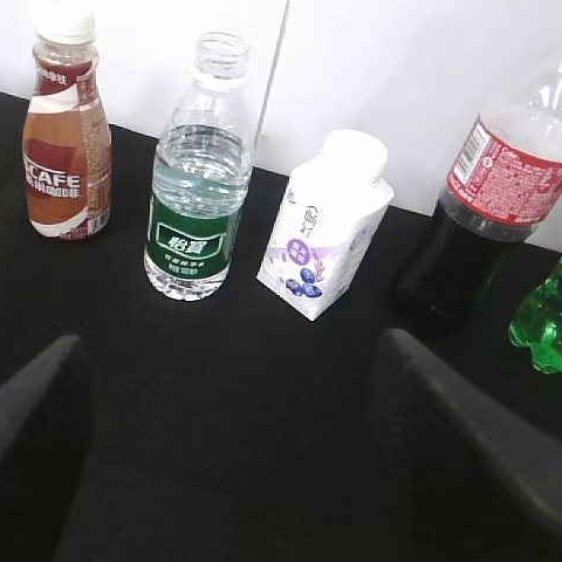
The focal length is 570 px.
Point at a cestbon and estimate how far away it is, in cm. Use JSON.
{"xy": [198, 176], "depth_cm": 32.5}
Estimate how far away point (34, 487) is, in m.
0.09
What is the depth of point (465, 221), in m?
0.34
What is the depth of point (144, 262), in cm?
38.4
